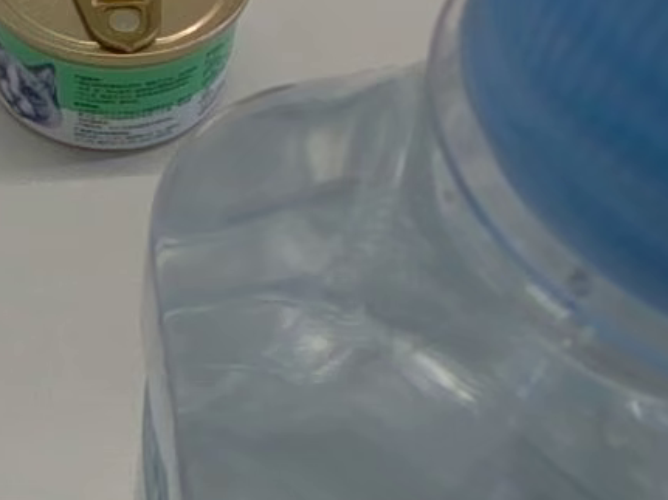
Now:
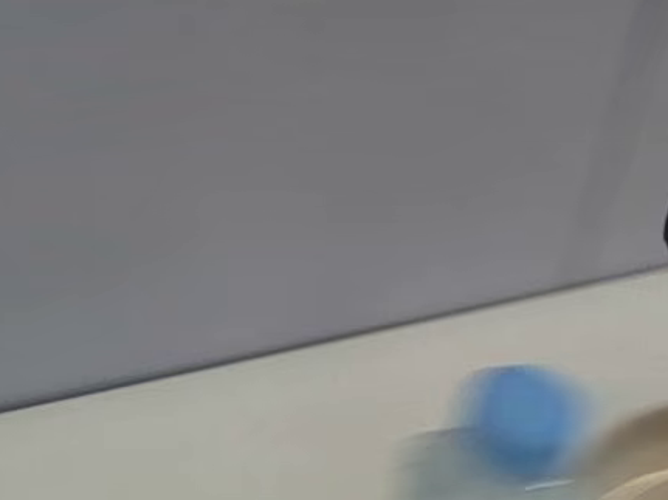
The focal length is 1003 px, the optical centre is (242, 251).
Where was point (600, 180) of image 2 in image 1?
out of view
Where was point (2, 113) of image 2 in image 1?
out of view
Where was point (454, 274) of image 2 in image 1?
out of view
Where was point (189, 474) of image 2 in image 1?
out of view
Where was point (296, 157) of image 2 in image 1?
out of view
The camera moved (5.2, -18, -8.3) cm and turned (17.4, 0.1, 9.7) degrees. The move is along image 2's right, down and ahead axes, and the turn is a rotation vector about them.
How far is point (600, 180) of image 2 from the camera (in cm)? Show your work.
Match in image 1: out of view, so can't triangulate
Depth ≈ 55.1 cm
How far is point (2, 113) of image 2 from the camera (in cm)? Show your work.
Match in image 1: out of view, so can't triangulate
Depth ≈ 40.8 cm
